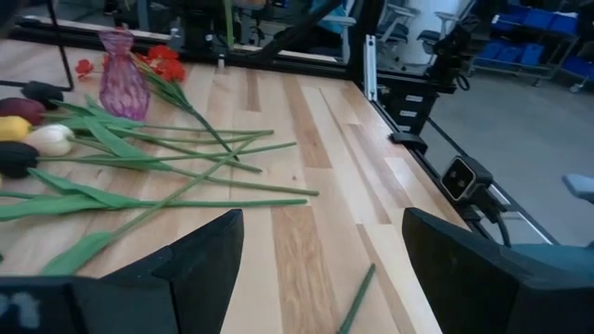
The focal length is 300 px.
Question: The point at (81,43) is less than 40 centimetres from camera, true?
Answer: no

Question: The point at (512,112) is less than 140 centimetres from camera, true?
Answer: no

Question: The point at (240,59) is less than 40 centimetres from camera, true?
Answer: no

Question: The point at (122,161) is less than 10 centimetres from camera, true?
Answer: no

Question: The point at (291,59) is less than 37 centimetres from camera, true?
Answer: no

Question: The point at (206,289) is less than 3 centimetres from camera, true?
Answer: no

